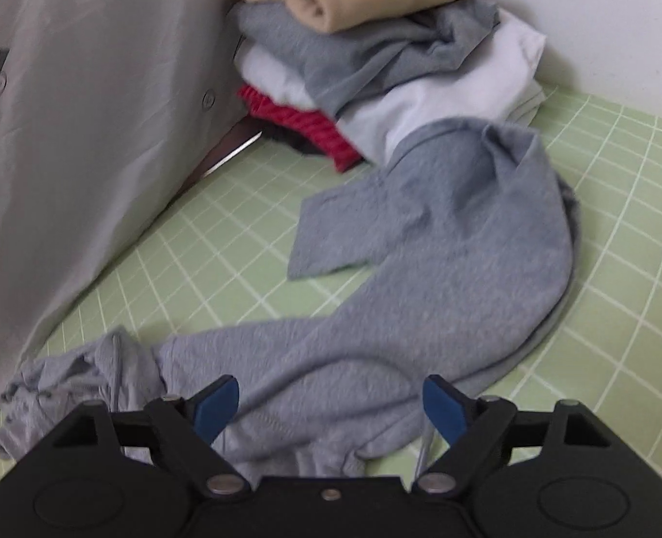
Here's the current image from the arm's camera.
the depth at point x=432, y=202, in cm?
26.3 cm
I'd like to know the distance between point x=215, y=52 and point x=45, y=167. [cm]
24.7 cm
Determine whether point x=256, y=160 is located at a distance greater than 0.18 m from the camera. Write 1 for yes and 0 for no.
1
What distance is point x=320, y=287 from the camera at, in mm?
272 mm
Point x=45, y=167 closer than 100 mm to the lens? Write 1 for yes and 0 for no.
0
